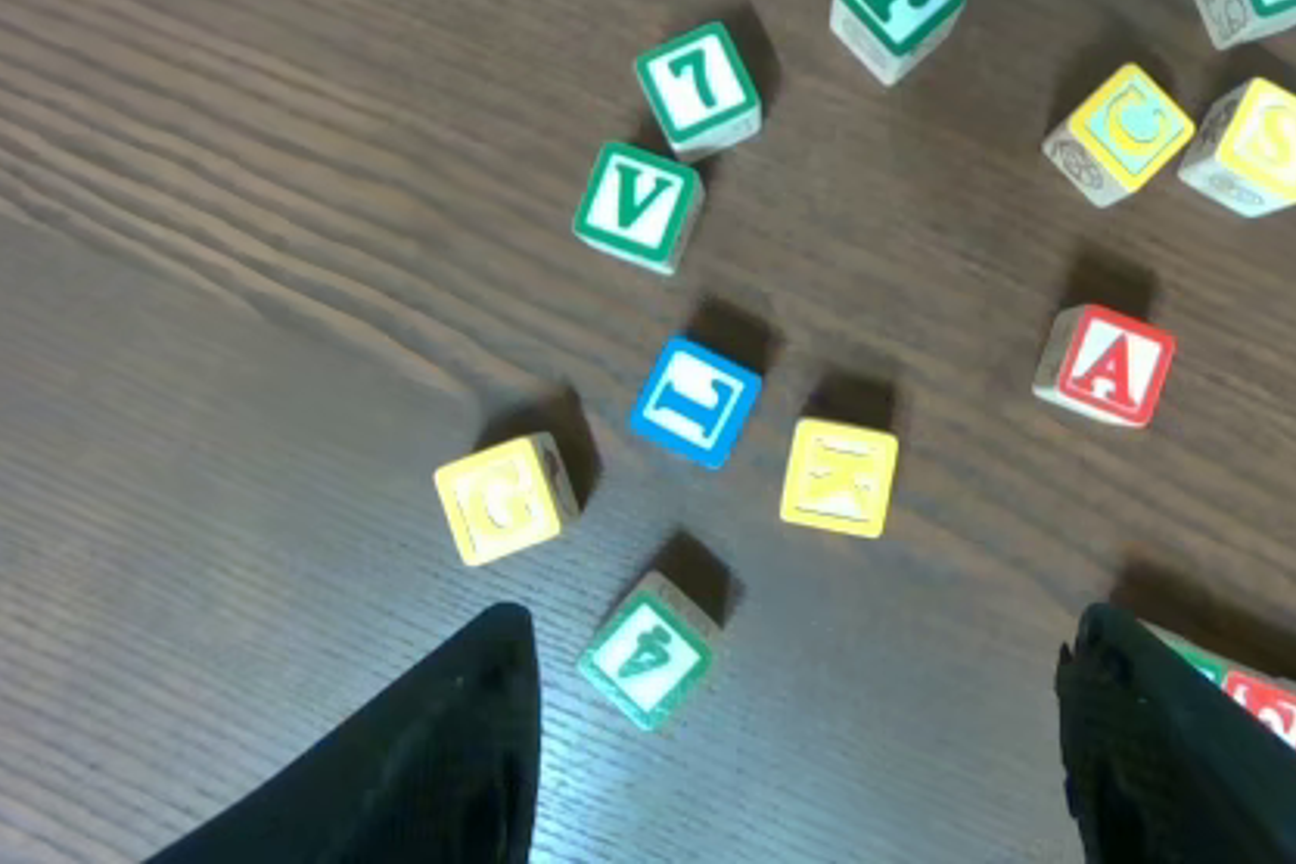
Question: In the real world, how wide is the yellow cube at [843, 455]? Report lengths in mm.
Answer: 30

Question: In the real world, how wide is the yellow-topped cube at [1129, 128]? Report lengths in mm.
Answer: 38

